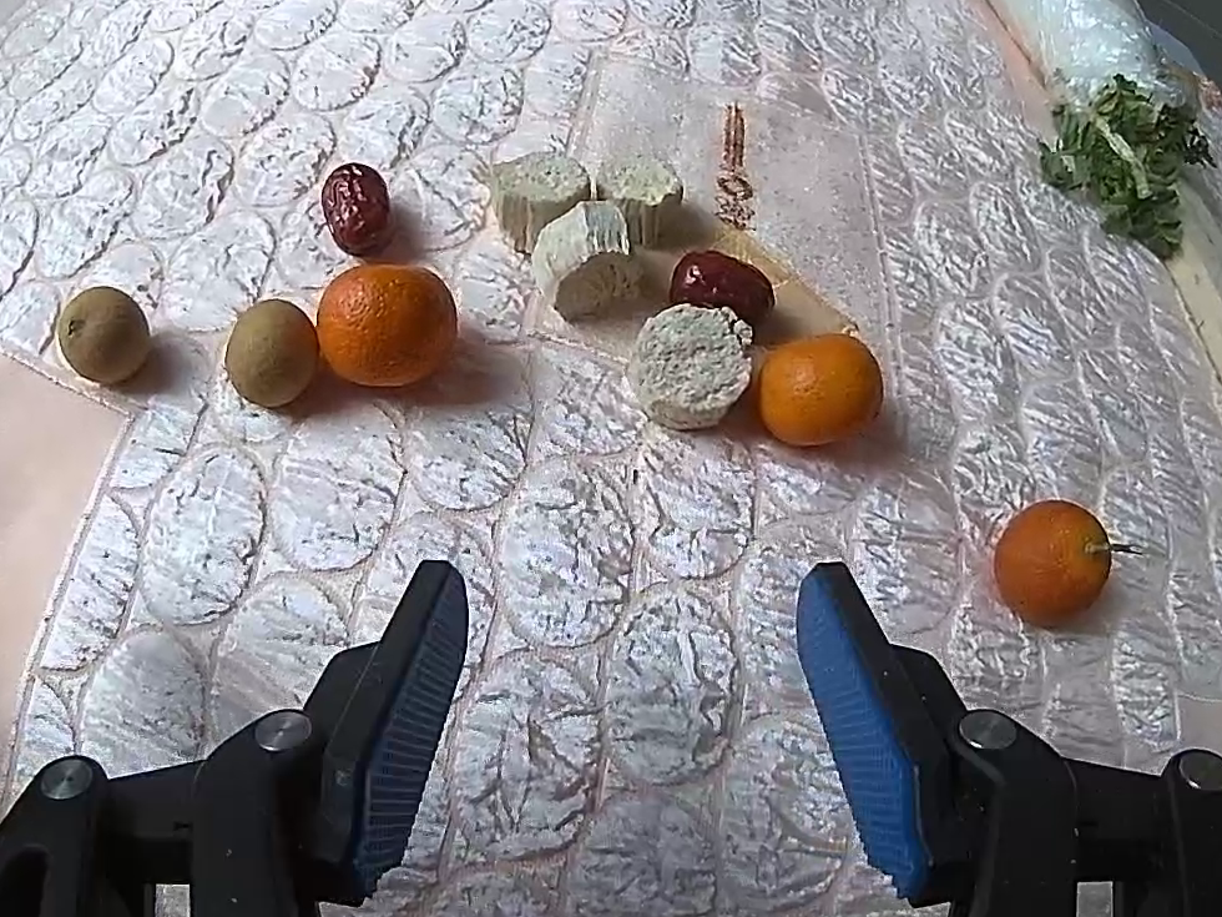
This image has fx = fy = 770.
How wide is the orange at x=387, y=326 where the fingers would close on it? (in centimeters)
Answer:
3.2 cm.
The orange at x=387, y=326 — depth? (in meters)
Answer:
0.160 m.
